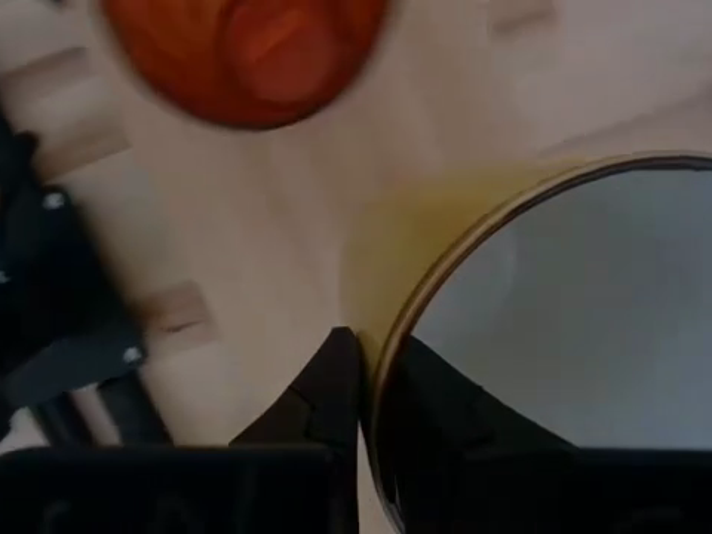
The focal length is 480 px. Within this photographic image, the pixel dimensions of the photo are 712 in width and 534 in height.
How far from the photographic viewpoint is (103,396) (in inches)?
13.25

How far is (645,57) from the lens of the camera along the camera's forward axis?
1.009 ft

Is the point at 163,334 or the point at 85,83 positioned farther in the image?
the point at 163,334

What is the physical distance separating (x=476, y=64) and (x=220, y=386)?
0.899ft

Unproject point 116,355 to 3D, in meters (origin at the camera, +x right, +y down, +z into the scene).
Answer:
(-0.164, 0.060, 0.317)

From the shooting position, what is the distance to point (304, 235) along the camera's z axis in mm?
294

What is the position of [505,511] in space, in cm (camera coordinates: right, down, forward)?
(1.5, 2.4, 4.7)

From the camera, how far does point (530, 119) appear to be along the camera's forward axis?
0.31 meters

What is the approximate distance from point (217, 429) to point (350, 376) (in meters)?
0.32

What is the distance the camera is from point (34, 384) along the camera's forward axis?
0.32m

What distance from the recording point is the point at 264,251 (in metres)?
0.30

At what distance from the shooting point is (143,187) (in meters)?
0.30

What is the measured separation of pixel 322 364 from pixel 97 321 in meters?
0.28

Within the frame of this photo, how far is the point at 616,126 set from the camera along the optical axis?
0.32 meters

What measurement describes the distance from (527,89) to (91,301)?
313 millimetres

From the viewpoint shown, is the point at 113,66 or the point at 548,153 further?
the point at 548,153

